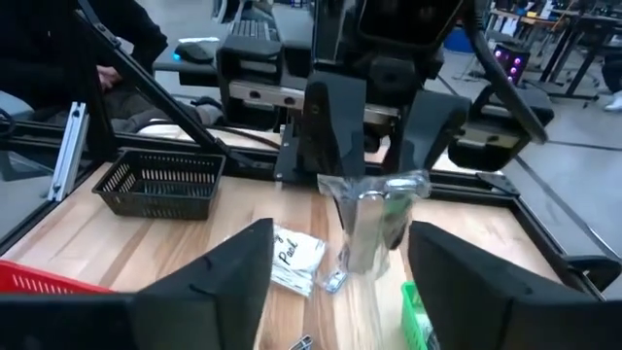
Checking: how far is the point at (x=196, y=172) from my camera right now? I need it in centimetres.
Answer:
About 53.2 centimetres from the camera.
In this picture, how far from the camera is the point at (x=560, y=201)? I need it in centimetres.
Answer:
220.1 centimetres from the camera.
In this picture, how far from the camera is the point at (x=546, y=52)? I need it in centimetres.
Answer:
That's 405.4 centimetres.
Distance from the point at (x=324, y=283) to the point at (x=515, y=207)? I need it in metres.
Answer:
I get 0.390 metres.
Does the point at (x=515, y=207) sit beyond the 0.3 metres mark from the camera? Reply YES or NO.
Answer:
YES
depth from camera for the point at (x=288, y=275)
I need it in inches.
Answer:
Maybe 14.9 inches.
